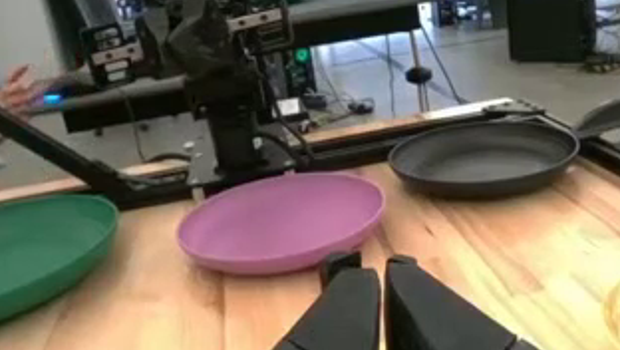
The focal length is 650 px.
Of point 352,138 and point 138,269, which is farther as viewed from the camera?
point 352,138

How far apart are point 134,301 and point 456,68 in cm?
467.3

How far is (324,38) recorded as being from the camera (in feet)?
3.95

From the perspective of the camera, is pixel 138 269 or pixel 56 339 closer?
pixel 56 339

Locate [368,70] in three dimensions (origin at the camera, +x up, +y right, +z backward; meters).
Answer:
(0.720, 0.407, -4.452)

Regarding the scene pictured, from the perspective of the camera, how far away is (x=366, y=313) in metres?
0.08

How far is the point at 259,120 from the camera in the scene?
804mm

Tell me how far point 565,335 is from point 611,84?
417.2cm

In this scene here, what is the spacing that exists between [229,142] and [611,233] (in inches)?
16.63

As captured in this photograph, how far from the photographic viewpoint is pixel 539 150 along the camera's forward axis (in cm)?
68.6

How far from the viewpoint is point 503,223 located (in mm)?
568

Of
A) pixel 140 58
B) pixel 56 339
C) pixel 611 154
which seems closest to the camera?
pixel 56 339

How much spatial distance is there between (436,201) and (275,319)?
23.2 centimetres

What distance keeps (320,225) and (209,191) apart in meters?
0.18

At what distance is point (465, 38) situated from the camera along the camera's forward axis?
5650 millimetres

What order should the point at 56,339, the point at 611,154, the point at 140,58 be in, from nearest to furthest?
the point at 56,339, the point at 140,58, the point at 611,154

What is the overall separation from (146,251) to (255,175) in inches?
6.43

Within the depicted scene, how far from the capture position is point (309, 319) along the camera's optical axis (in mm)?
81

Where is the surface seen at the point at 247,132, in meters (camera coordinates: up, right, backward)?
(0.049, -0.072, -0.750)

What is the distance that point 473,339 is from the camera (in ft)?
0.25

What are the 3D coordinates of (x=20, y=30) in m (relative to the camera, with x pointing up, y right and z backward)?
(1.264, -2.538, -5.700)

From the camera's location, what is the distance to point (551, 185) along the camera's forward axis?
2.058 feet

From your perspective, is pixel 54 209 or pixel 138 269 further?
pixel 54 209
